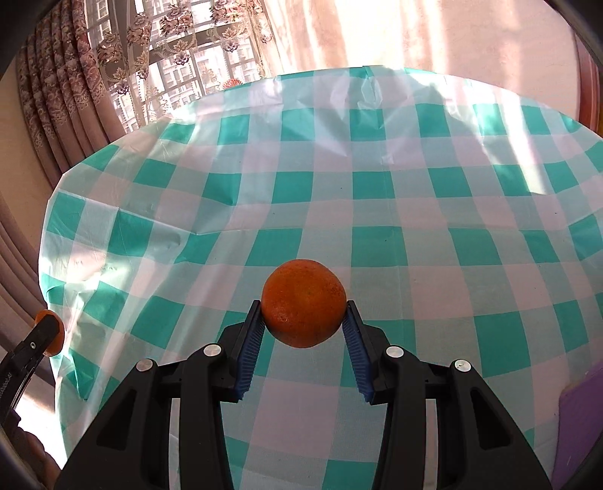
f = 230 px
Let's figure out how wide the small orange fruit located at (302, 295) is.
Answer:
~1.6 in
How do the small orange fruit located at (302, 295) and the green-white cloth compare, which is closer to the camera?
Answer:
the small orange fruit
